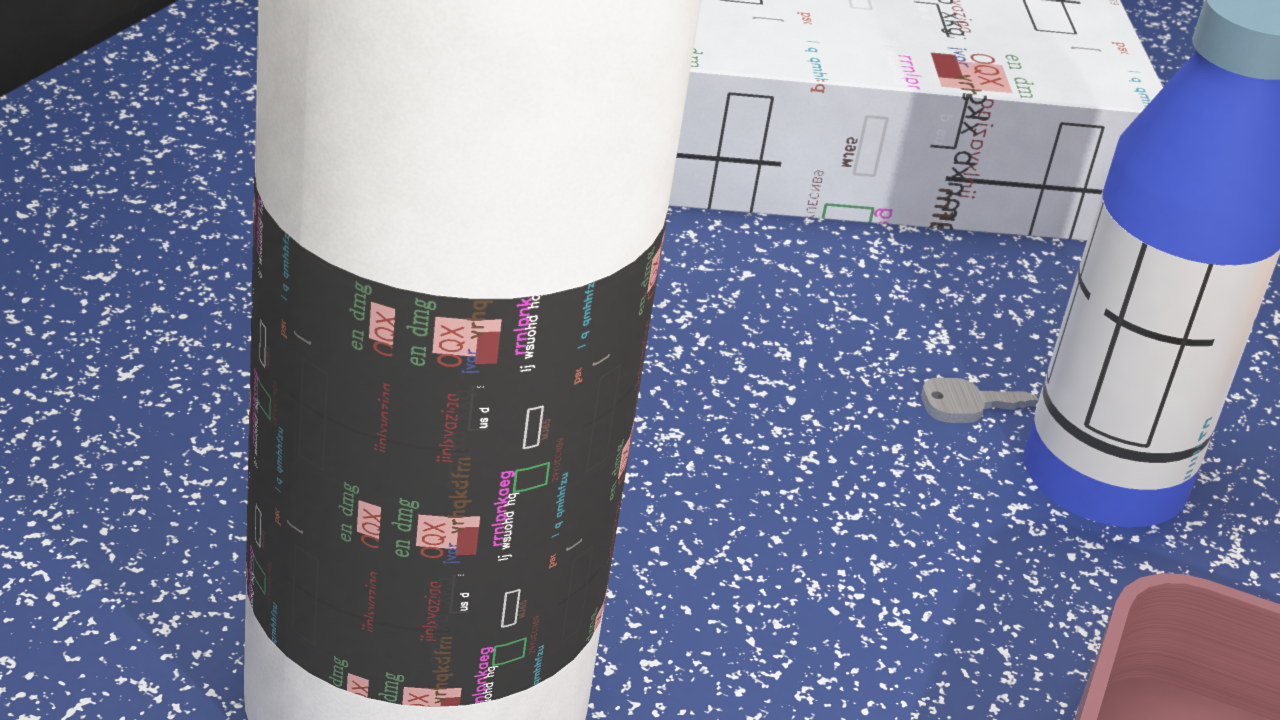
Is pixel column 427, row 408 more in the foreground than the key seen at column 967, row 400?
=> Yes.
Is pixel column 486, row 466 more in the foreground than the bottle seen at column 1168, row 281?
=> Yes.
Is pixel column 140, row 566 more in the foreground than pixel column 465, row 59?
=> No.
